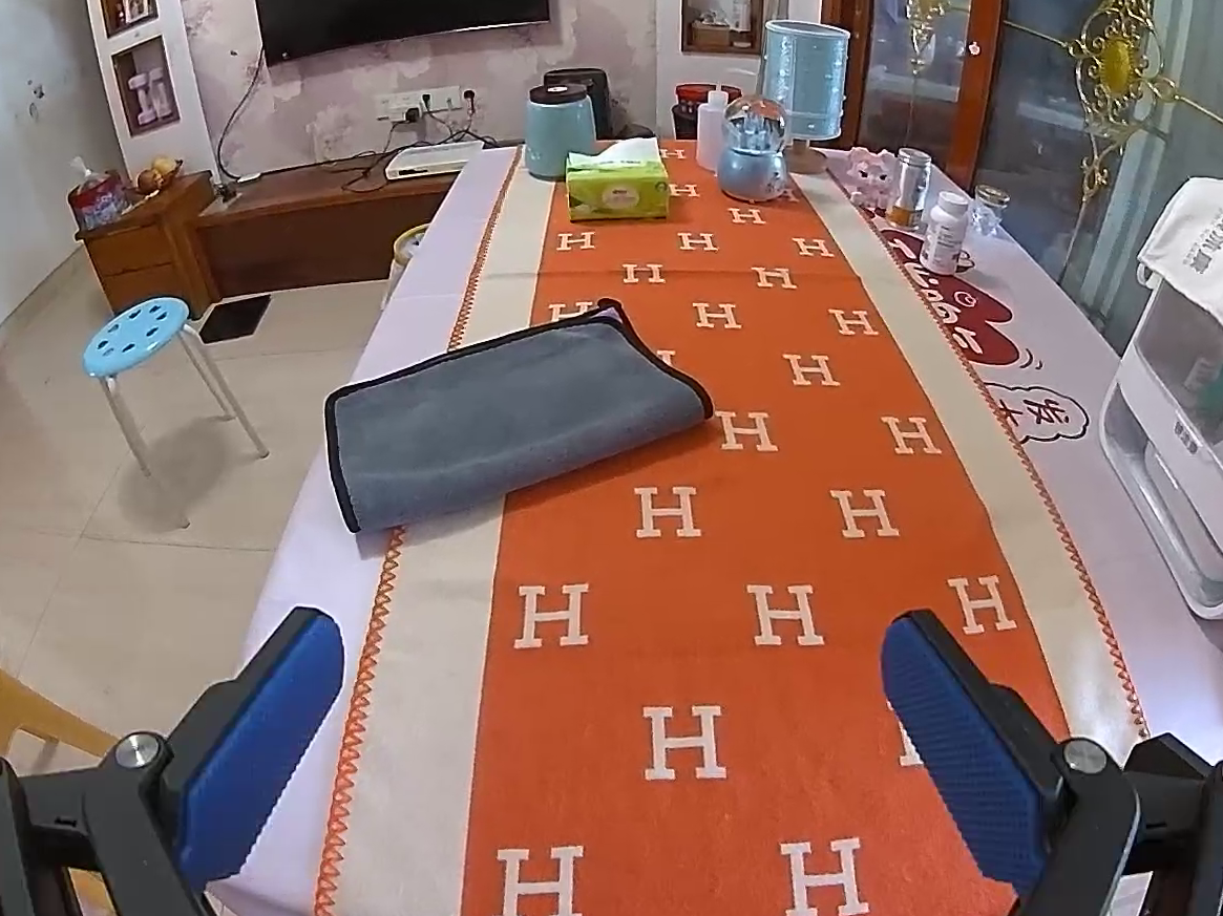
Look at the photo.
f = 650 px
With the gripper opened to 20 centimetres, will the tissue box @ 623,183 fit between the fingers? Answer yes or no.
Yes.
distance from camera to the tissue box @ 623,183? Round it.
80 centimetres.
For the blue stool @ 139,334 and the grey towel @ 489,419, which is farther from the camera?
The blue stool.
